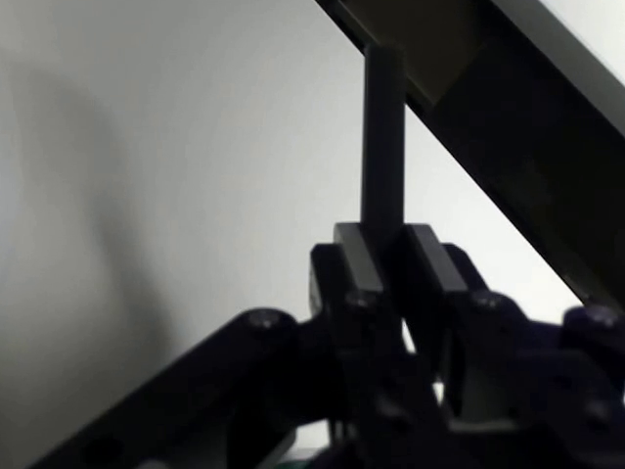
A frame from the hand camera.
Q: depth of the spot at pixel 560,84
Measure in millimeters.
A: 474 mm
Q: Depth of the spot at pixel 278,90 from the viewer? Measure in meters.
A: 0.336 m
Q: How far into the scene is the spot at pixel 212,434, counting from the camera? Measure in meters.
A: 0.101 m
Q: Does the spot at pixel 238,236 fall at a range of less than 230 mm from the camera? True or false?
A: false
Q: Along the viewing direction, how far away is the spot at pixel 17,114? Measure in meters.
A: 0.284 m
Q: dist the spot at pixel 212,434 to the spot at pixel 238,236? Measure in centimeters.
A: 19.8 cm
